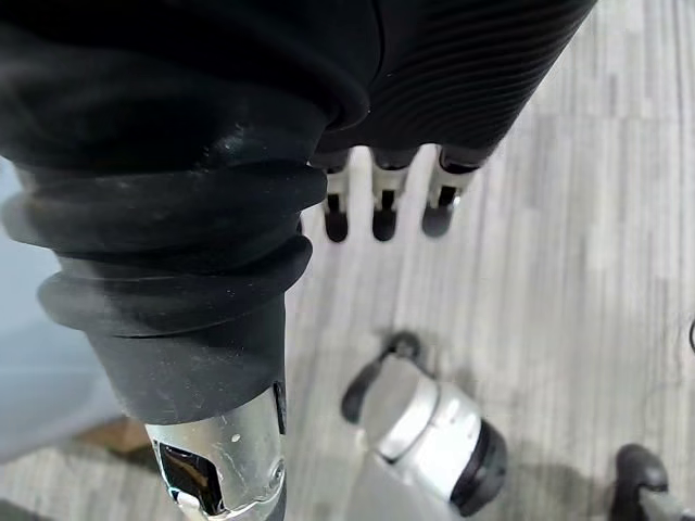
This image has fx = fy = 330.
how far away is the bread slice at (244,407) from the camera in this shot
No bread slice in view, so I can't say.

